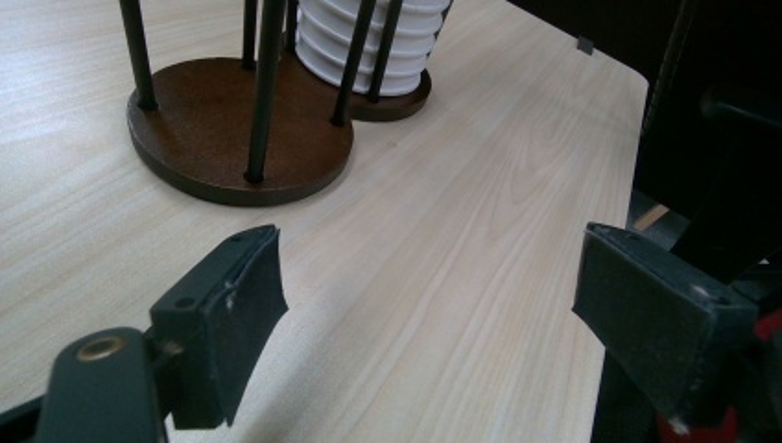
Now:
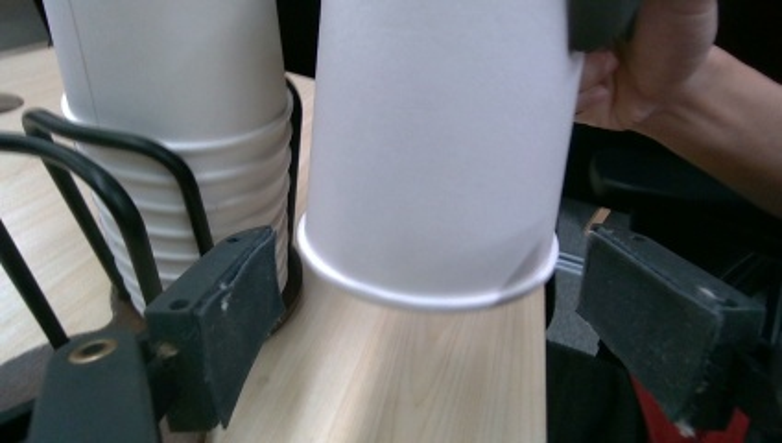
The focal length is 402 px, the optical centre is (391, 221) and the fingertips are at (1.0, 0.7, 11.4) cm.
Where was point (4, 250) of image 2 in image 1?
out of view
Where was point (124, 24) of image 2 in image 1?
out of view
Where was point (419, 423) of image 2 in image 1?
[515, 215]
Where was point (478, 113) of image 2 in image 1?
out of view
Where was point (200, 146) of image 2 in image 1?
out of view
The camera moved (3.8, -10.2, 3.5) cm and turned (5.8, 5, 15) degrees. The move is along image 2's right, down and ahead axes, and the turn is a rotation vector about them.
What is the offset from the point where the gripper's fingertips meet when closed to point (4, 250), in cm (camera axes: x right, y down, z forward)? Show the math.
Same point in image 1: out of view, so can't triangulate
Depth ≈ 15.1 cm
Right of the camera ≈ -14.7 cm
Down from the camera ≈ 1.1 cm
From the fingertips = (right, down, depth) − fingertips = (-14.7, 1.1, 15.1) − (1.0, 0.7, 11.4) = (-15.7, 0.4, 3.7) cm
Between the fingers? no
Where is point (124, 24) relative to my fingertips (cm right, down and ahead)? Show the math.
Same point in image 1: out of view, so can't triangulate
Depth ≈ 12.3 cm
Right of the camera = (x − centre x) × depth ÷ focal length = (124 − 391) × 12.3 ÷ 402 = -8.2 cm
Down from the camera = (y − centre y) × depth ÷ focal length = (24 − 221) × 12.3 ÷ 402 = -6.0 cm
From the fingertips = (right, down, depth) − fingertips = (-8.2, -6.0, 12.3) − (1.0, 0.7, 11.4) = (-9.2, -6.7, 0.9) cm
Between the fingers? no
